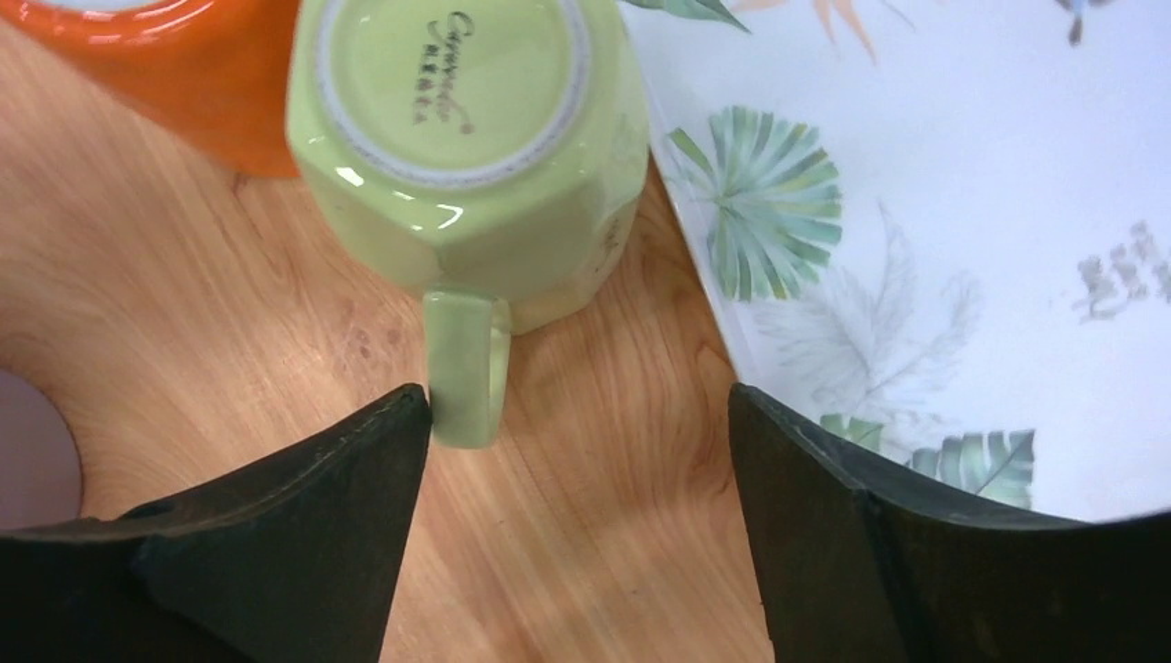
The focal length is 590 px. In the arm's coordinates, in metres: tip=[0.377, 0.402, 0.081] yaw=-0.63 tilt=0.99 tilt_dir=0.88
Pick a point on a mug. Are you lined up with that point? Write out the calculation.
Mug: pixel (470, 131)
Spot straight below the gripper: (550, 397)
Error right in the image ~ -0.016 m
Error up in the image ~ 0.046 m
Image right, in the arm's axes = (cos(yaw), sin(yaw)) = (cos(-0.63), sin(-0.63)) = (0.808, -0.589)
Image up, in the arm's axes = (-sin(yaw), cos(yaw)) = (0.589, 0.808)
Move = error right * image right + error up * image up = -0.016 * (0.808, -0.589) + 0.046 * (0.589, 0.808) = (0.014, 0.047) m
Goal = tip + move = (0.377, 0.402) + (0.014, 0.047) = (0.391, 0.449) m
Length of the move = sqrt(0.014**2 + 0.047**2) = 0.049 m
Lined up (within 0.02 m)? 0.049 >= 0.02, so no
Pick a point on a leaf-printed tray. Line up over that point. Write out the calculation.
Leaf-printed tray: pixel (913, 145)
Spot straight below the gripper: (550, 397)
Error right in the image ~ 0.132 m
Error up in the image ~ 0.090 m
Image right, in the arm's axes = (cos(yaw), sin(yaw)) = (cos(-0.63), sin(-0.63)) = (0.808, -0.589)
Image up, in the arm's axes = (-sin(yaw), cos(yaw)) = (0.589, 0.808)
Move = error right * image right + error up * image up = 0.132 * (0.808, -0.589) + 0.090 * (0.589, 0.808) = (0.160, -0.005) m
Goal = tip + move = (0.377, 0.402) + (0.160, -0.005) = (0.537, 0.397) m
Length of the move = sqrt(0.160**2 + (-0.005)**2) = 0.160 m
Lined up already (within 0.02 m)? 0.160 >= 0.02, so no
